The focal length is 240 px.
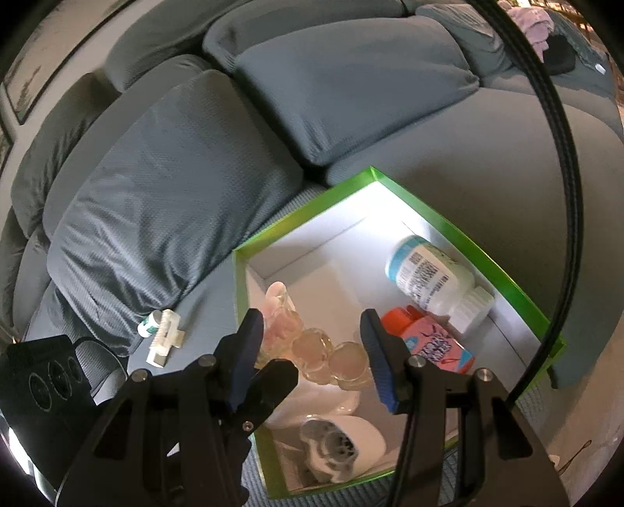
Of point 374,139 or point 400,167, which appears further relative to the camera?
point 374,139

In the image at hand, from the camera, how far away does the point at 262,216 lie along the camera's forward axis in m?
0.441

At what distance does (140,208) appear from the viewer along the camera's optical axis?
34.6 centimetres

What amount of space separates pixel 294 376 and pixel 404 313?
0.113 m

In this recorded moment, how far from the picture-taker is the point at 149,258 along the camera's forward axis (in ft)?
1.247

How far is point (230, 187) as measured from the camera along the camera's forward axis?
15.41 inches

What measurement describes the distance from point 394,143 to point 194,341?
52.2 cm

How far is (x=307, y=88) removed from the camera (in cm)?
38.3

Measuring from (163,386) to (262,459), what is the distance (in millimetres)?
101

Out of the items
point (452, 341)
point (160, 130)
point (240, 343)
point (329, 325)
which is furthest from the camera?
point (160, 130)

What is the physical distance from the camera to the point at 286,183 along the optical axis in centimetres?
43.6

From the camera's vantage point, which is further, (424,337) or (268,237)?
(268,237)

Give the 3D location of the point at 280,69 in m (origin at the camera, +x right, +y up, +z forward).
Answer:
(-0.065, 0.369, 0.365)

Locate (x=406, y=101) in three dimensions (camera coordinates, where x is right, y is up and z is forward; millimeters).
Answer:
(206, 343, 423)

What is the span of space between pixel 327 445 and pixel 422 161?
0.404 metres

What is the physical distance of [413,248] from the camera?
18.7cm

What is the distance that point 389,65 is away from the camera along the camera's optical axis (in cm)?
38.4

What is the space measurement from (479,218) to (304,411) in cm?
27.1

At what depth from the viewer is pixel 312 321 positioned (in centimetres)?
25.2

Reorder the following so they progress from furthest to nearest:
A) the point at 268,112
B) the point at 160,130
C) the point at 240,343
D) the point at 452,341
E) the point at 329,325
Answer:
the point at 268,112 > the point at 160,130 > the point at 329,325 > the point at 452,341 > the point at 240,343

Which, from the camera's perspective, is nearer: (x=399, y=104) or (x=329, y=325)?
(x=329, y=325)

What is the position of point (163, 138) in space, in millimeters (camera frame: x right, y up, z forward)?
(-267, 209, 328)

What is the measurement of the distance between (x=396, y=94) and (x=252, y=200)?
38.4 centimetres
